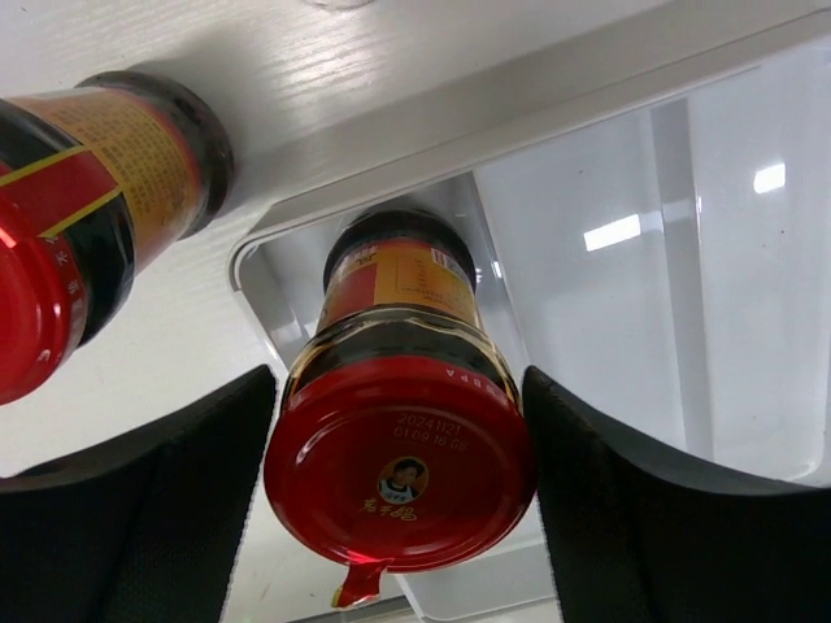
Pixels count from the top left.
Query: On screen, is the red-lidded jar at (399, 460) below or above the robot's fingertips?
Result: Below.
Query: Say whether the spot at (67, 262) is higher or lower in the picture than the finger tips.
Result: Higher.
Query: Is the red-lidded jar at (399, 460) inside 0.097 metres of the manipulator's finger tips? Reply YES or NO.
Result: YES.
